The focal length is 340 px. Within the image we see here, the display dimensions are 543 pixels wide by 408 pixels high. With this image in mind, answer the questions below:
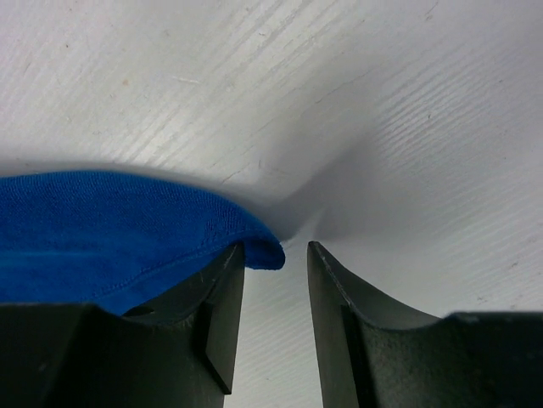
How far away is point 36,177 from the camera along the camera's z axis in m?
0.154

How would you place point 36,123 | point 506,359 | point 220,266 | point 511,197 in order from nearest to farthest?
point 506,359, point 220,266, point 511,197, point 36,123

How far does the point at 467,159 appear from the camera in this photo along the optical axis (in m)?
0.129

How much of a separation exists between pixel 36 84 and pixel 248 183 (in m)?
0.103

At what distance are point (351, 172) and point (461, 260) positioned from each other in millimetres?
64

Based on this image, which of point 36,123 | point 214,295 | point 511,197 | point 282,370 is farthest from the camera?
point 282,370

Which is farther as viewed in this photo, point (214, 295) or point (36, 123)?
point (36, 123)

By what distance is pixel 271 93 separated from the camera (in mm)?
131

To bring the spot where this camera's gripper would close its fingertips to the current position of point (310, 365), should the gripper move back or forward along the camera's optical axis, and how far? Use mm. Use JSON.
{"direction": "forward", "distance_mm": 40}

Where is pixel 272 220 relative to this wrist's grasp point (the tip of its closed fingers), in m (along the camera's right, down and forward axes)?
(-0.001, -0.013, 0.005)

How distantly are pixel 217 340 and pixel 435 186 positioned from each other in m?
0.103

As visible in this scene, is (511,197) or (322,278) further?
(511,197)

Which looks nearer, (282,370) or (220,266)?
(220,266)

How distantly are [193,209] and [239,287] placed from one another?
0.143 ft

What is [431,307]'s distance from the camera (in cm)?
16.0

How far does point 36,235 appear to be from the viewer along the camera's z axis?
16.4 centimetres

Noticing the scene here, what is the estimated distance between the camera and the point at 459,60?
0.379 ft

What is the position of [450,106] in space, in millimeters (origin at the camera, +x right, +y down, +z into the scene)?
(64, -38, 122)

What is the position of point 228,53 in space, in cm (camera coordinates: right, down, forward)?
(-1.9, -5.9, 12.7)

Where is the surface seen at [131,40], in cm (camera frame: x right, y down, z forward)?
(-5.8, -6.7, 13.1)

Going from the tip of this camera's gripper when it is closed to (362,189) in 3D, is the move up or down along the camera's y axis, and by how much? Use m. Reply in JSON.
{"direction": "up", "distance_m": 0.026}

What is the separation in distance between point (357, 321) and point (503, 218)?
106 millimetres

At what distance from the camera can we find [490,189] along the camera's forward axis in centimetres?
13.2

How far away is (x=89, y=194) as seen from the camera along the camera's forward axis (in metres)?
0.152

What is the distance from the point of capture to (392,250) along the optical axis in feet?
0.494

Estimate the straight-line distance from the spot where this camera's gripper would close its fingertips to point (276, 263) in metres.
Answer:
0.013

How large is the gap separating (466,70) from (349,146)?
48 mm
